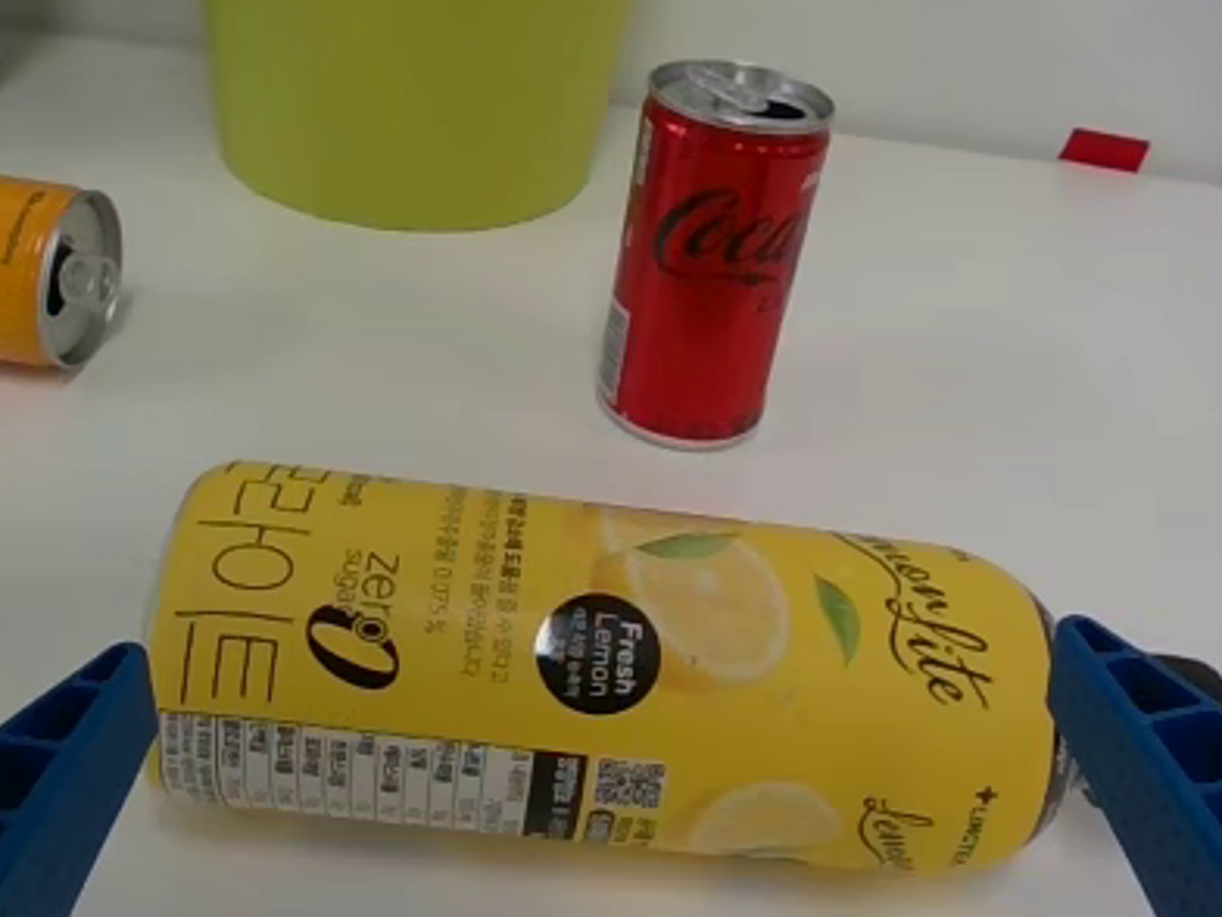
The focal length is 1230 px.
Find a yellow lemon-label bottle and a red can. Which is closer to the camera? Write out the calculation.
Yellow lemon-label bottle: at (279, 637), depth ≈ 20.6 cm
Red can: at (724, 188), depth ≈ 32.0 cm
Depths: 20.6 < 32.0
Closer to the camera: yellow lemon-label bottle
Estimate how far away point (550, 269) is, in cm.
45.3
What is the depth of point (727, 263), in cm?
33.0
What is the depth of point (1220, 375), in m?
0.456
